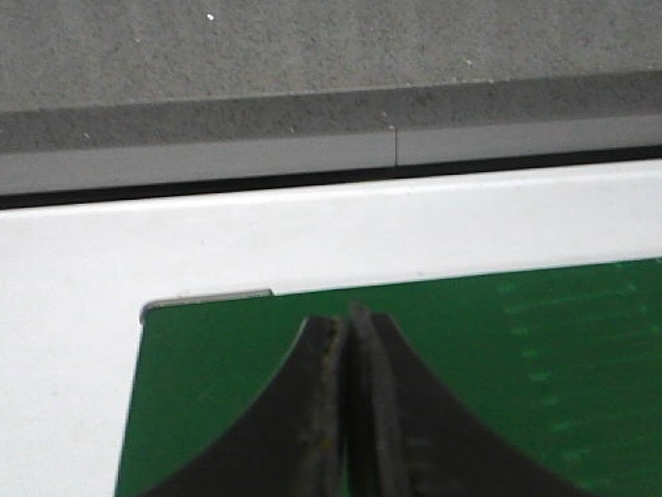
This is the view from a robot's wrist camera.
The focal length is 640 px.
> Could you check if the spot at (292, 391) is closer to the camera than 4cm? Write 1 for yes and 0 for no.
0
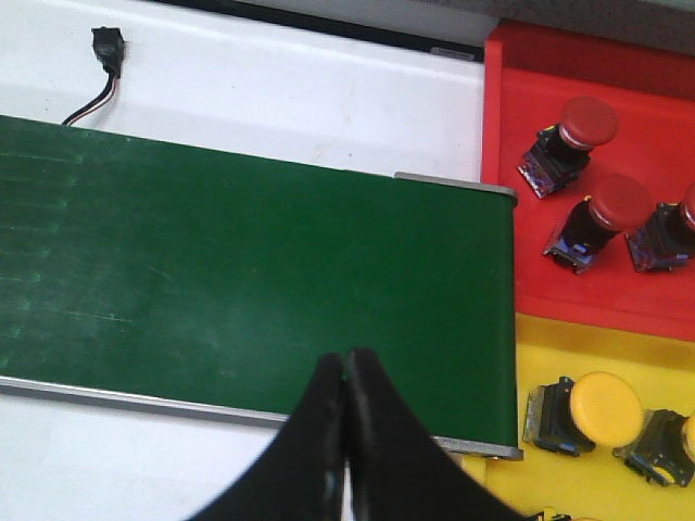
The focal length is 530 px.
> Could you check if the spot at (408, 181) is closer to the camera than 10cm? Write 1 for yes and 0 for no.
0
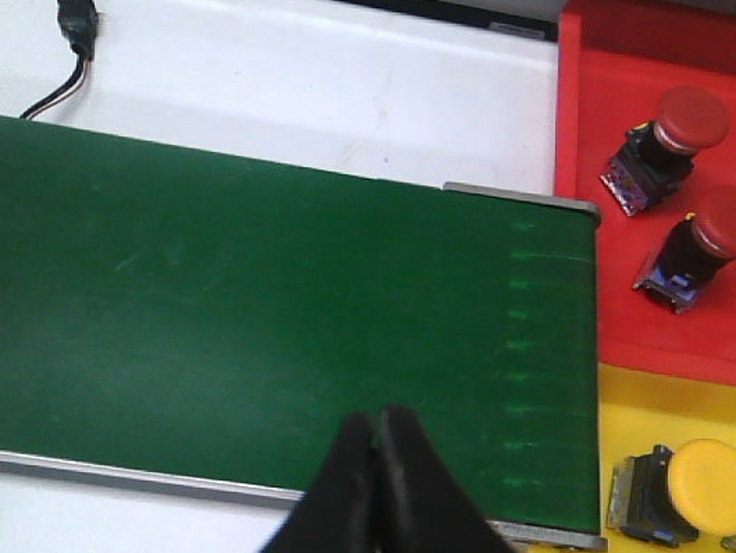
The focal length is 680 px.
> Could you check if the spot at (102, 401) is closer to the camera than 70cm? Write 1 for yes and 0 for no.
1
